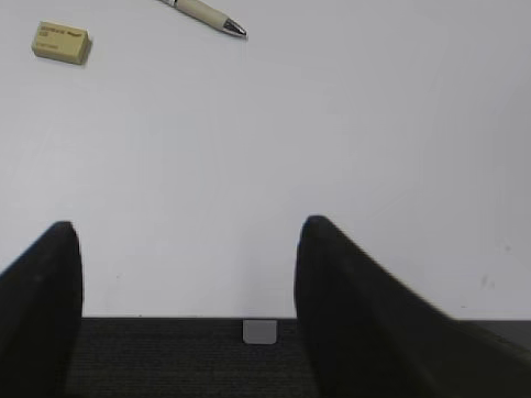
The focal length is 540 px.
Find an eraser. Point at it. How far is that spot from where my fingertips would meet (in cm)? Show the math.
Where the fingertips would meet: at (192, 260), depth ≈ 12.1 cm
Eraser: at (59, 43), depth ≈ 35.4 cm
Ahead = object depth - fingertip depth = 35.4 - 12.1 = 23.3 cm
Right of the fingertips ≈ -8.9 cm
Down from the fingertips ≈ -9.3 cm
Distance = sqrt(ahead^2 + right^2 + down^2) = sqrt(23.3^2 + (-8.9)^2 + (-9.3)^2) = 26.6 cm
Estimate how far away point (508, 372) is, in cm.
6.6
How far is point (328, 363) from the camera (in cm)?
10.1
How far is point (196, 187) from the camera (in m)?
0.331
